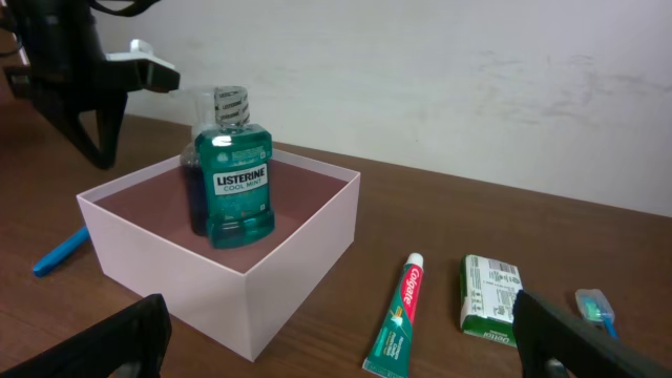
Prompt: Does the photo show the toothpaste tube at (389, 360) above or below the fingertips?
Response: below

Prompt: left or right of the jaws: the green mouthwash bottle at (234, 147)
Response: left

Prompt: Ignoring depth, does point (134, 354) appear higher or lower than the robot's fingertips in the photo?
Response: lower

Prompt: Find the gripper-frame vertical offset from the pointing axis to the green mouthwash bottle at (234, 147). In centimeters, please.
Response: 3.1 centimeters down

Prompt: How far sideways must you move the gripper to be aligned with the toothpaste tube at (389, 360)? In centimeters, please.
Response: 4.3 centimeters to the right

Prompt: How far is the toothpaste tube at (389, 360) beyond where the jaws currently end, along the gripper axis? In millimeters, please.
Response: about 113 millimeters

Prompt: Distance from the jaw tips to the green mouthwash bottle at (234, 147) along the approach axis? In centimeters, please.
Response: about 24.8 centimeters

